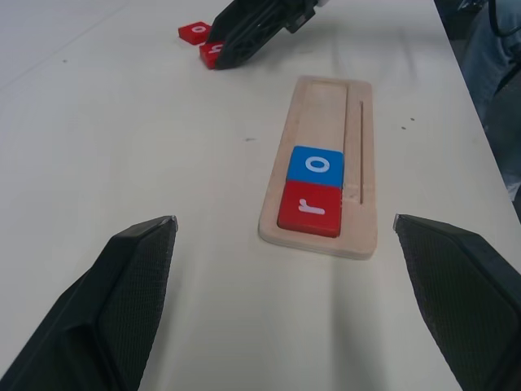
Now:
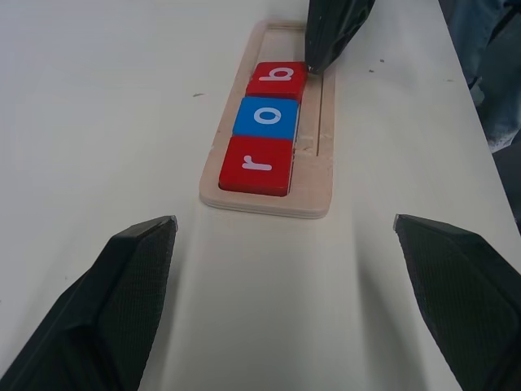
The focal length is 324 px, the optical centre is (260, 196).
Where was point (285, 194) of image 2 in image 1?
[336, 235]
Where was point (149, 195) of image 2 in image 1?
[212, 228]
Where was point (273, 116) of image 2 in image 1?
[323, 165]
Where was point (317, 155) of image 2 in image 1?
[362, 203]
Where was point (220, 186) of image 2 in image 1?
[278, 225]
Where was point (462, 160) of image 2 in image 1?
[489, 215]
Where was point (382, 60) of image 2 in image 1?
[412, 119]
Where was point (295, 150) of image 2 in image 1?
[342, 196]
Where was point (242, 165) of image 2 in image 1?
[298, 208]
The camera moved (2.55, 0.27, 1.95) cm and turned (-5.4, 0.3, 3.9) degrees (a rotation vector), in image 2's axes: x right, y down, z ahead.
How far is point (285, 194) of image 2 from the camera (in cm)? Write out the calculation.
In image 1: (336, 235)
Lens distortion: small
Corrected for the turn = (336, 235) rotated by (5.4, -0.3, -3.9) degrees = (335, 199)
Parallax in x = 335 - 285 = 50 px
Pixels from centre = 335 - 260 = 75 px
Depth = (focal length × move right - pixels from centre × move ahead) / parallax = (324 × 2.55 - 75 × 1.95) / 50 = (826.2 - 146.25) / 50 = 679.95 / 50 = 13.6 cm
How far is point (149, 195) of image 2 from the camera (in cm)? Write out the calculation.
In image 1: (212, 228)
Lens distortion: small
Corrected for the turn = (212, 228) rotated by (5.4, -0.3, -3.9) degrees = (212, 201)
Parallax in x = 212 - 149 = 63 px
Pixels from centre = 212 - 260 = -48 px
Depth = (focal length × move right - pixels from centre × move ahead) / parallax = (324 × 2.55 - (-48) × 1.95) / 63 = (826.2 - (-93.6)) / 63 = 919.8 / 63 = 14.6 cm
